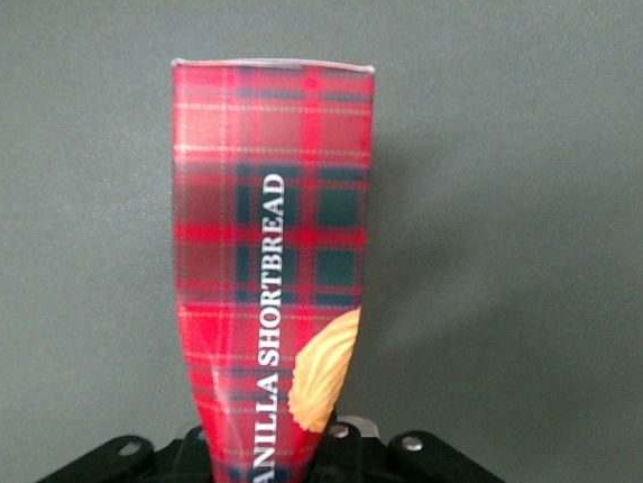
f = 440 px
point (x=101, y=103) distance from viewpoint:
188 millimetres
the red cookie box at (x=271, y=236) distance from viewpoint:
85 millimetres
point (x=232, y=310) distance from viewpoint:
86 millimetres
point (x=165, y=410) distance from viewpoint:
198 millimetres
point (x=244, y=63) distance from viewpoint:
83 millimetres
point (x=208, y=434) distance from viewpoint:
89 millimetres
